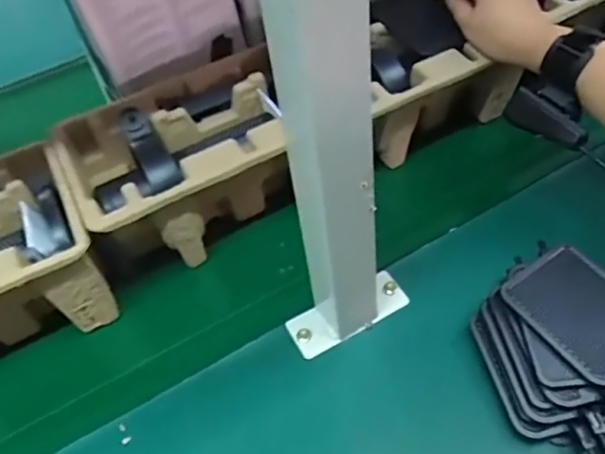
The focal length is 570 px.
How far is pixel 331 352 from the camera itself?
17.76 inches

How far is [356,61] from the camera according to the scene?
0.278 metres

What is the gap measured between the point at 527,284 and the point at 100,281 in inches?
13.16

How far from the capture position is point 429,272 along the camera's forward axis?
0.483 meters

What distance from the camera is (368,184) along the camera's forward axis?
1.115ft

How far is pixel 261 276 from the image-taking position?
0.526m

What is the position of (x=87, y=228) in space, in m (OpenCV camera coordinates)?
(-0.163, 0.001, 0.436)

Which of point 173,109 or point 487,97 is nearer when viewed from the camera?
point 173,109

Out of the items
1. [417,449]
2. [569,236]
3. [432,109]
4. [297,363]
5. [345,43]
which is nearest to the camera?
[345,43]

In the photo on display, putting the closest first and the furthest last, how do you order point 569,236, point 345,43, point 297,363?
1. point 345,43
2. point 297,363
3. point 569,236

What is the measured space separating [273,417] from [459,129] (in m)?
0.369

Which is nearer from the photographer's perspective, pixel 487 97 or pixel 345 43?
pixel 345 43

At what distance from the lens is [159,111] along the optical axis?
514 mm

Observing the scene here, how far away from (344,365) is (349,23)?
0.274m

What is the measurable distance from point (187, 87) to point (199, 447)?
0.322 meters

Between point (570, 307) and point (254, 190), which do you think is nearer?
point (570, 307)

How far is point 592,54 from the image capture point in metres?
0.433

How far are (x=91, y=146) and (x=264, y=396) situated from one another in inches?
10.79

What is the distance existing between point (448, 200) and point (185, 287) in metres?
0.291

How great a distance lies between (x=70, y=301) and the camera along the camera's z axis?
0.460 metres

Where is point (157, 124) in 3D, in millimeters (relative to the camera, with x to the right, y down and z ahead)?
(-128, -91, 507)

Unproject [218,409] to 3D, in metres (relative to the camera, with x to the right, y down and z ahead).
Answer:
(-0.064, 0.138, 0.430)

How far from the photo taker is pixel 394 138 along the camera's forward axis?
556mm
